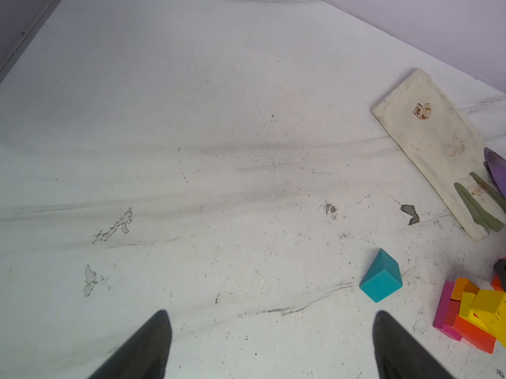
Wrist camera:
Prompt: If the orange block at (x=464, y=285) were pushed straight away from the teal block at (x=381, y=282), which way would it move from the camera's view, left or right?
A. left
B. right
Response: B

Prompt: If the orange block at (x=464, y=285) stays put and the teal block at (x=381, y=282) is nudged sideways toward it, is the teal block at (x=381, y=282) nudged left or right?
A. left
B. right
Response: B

